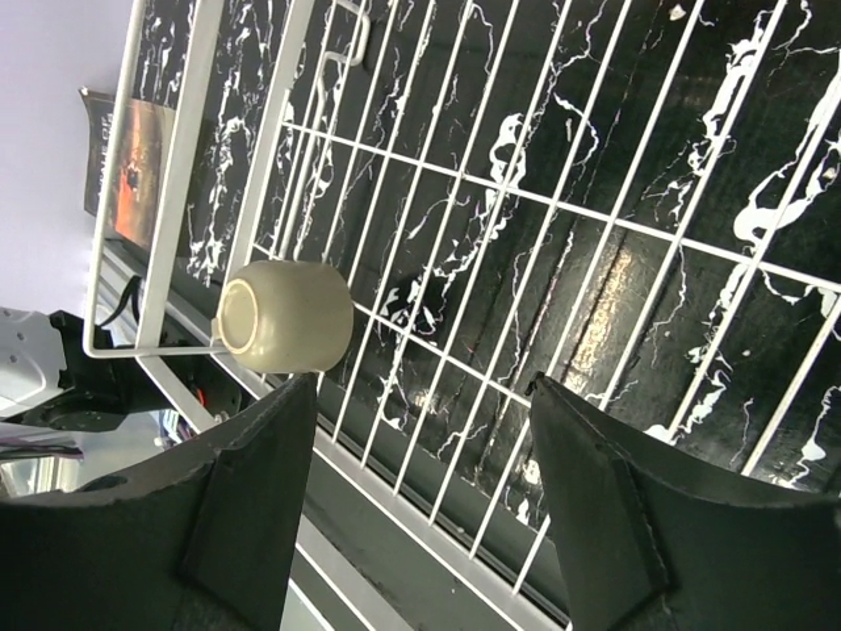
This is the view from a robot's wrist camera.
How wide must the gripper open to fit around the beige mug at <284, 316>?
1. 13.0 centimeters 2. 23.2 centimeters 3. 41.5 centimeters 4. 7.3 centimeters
4.
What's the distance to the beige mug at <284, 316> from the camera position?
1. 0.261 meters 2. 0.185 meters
1.
